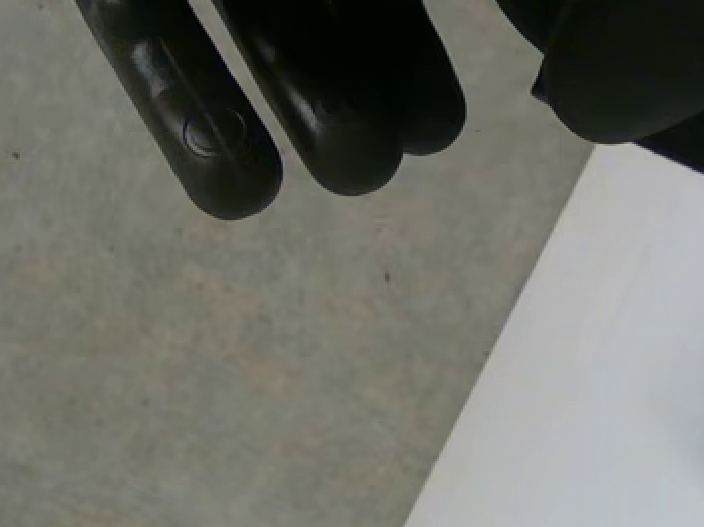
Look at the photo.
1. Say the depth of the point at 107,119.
56.9 cm
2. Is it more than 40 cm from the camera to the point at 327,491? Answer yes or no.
yes
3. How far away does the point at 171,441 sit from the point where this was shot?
60.7 cm
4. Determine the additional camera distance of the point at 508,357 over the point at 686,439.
25.0 cm
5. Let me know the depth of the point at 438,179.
58.9 cm
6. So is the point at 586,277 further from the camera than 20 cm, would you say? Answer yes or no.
yes
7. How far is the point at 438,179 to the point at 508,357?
14.2 cm
